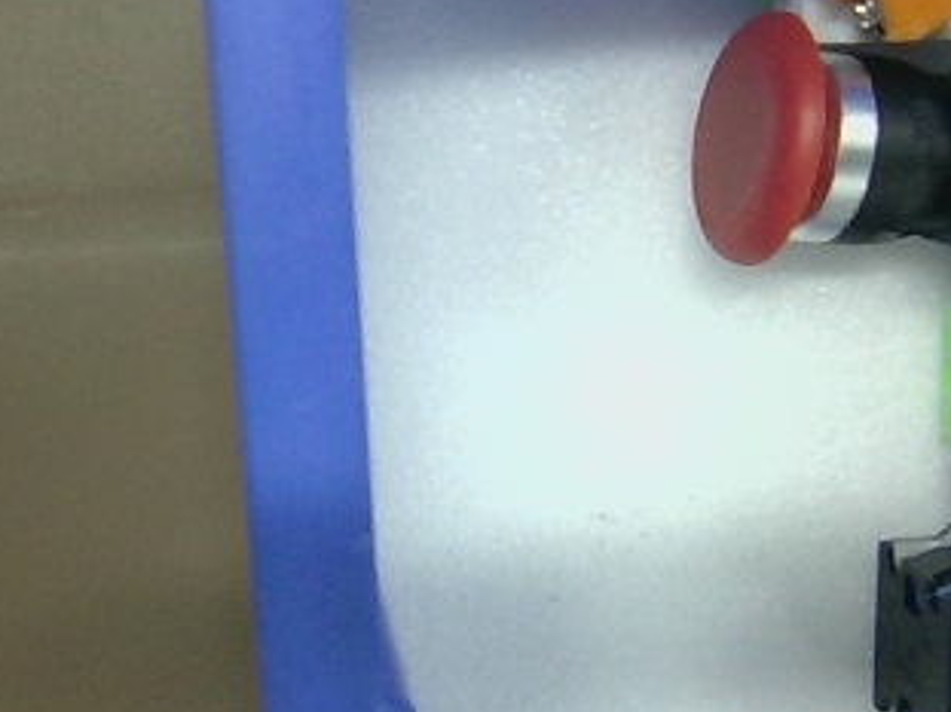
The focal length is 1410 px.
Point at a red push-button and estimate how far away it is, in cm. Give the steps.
Position in the image: (759, 135)
Edges: (745, 264), (787, 14)
Apparent size = √((787 − 745)² + (264 − 14)²) = 254 px
Physical size ≈ 3.9 cm
Depth = focal length × physical size ÷ apparent size = 1410 × 3.9 ÷ 254 = 21.6 cm
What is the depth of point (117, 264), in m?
0.236
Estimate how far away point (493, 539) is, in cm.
25.1
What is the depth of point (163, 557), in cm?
24.5
